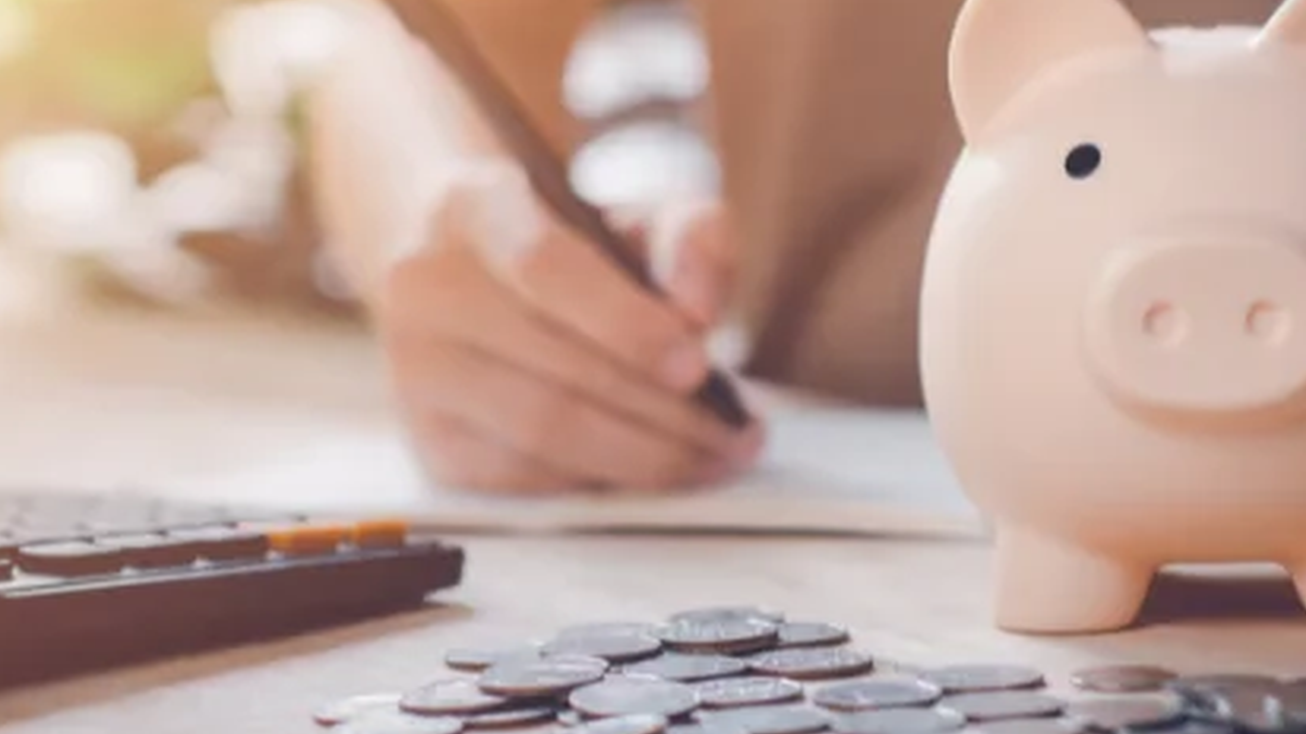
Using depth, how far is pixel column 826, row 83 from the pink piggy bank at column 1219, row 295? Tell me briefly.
419 millimetres or so.
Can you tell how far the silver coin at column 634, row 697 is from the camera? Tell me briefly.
The camera is 658 millimetres from the silver coin at column 634, row 697.
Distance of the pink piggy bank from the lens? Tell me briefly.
It's roughly 681 millimetres from the lens.
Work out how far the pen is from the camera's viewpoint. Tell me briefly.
I'd say 870 millimetres.
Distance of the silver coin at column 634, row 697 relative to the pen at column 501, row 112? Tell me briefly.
Somewhere around 239 millimetres.
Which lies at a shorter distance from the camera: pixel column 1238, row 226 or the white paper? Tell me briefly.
Pixel column 1238, row 226 is closer.
